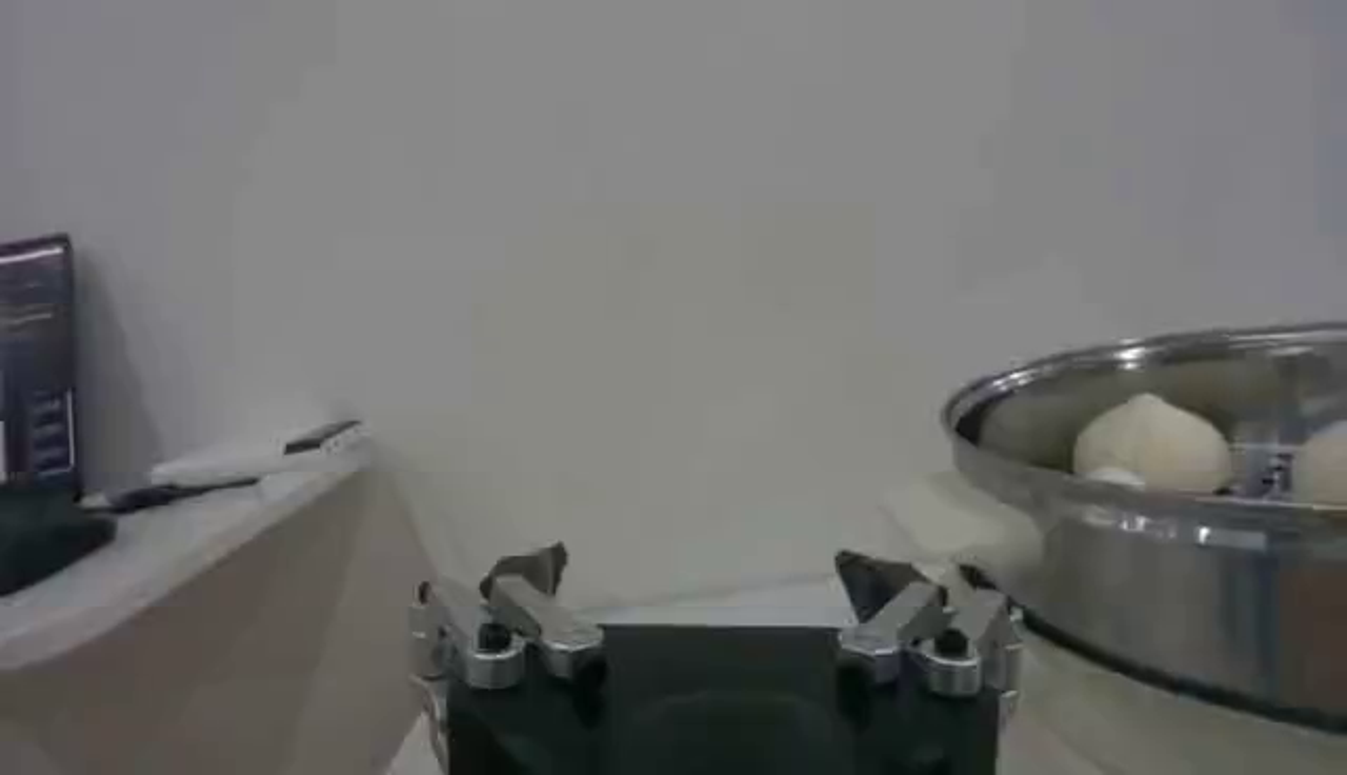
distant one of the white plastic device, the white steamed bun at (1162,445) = white plastic device
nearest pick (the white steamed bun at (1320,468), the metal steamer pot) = metal steamer pot
